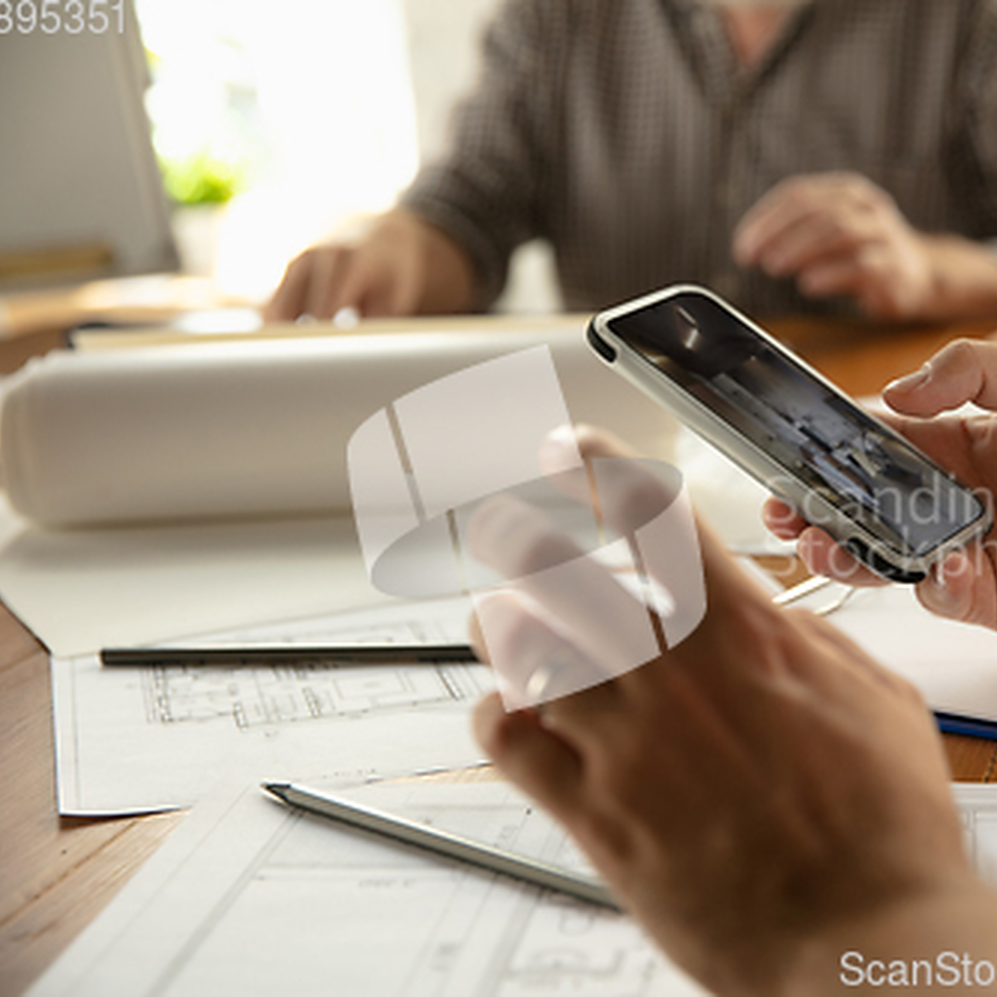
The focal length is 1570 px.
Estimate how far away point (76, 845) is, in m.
0.465
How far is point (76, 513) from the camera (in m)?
0.715
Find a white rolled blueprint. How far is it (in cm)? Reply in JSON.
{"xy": [249, 423], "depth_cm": 70.6}
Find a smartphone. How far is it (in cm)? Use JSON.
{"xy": [791, 429], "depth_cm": 51.4}
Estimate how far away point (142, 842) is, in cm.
46.4
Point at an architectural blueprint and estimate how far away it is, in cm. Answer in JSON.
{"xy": [264, 714], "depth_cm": 52.2}
